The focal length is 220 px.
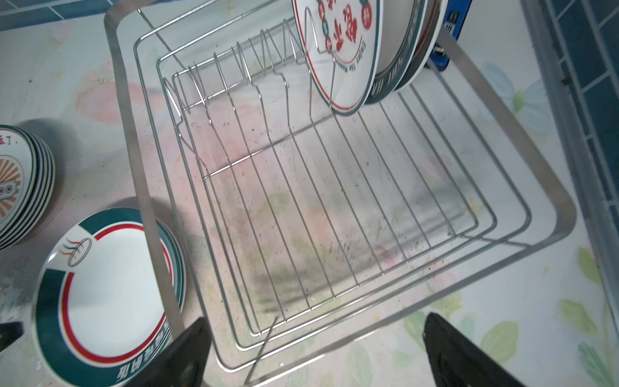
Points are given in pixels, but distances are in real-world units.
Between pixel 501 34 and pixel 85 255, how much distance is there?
0.67 m

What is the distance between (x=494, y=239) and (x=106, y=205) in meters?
0.54

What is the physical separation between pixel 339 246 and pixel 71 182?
433 mm

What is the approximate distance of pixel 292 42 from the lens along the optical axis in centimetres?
34.9

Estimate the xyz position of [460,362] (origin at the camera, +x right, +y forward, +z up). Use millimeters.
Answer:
(46, 68, -47)

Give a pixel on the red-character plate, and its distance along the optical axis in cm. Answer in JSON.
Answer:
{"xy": [342, 50], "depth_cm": 24.1}

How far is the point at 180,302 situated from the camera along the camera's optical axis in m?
0.27

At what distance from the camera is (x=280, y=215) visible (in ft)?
0.97

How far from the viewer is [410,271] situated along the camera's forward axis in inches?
10.40

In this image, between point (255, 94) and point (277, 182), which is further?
point (255, 94)

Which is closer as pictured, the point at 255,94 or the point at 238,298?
the point at 238,298

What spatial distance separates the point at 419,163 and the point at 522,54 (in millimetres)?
216

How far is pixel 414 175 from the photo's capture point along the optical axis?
11.27 inches

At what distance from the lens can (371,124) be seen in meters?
0.31

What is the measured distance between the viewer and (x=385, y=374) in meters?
0.25

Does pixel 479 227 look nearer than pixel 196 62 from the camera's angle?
Yes

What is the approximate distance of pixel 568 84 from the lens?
33.9 centimetres

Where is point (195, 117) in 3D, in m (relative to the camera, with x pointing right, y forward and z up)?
(-0.188, 0.343, 0.127)
